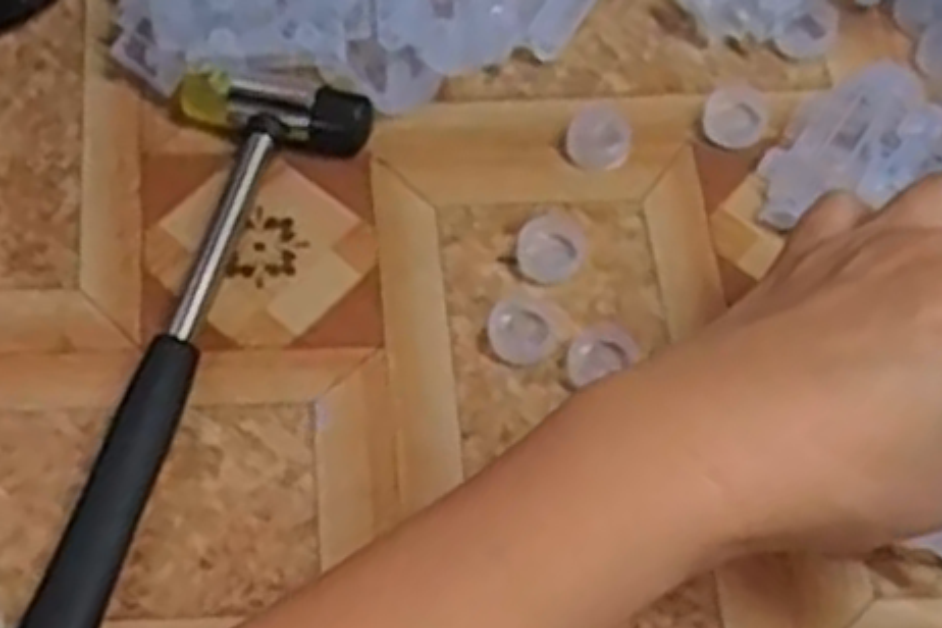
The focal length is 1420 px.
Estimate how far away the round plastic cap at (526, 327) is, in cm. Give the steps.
Edge pixels: (485, 331), (559, 331)
Physical size ~ 2.2 cm
Apparent size = 559 - 485 = 74 px
Depth = focal length * physical size / apparent size = 1420 * 2.2 / 74 = 42.2 cm
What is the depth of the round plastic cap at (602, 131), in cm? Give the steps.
Edge pixels: (564, 136), (632, 136)
Physical size ~ 2.2 cm
Apparent size = 632 - 564 = 68 px
Depth = focal length * physical size / apparent size = 1420 * 2.2 / 68 = 45.9 cm
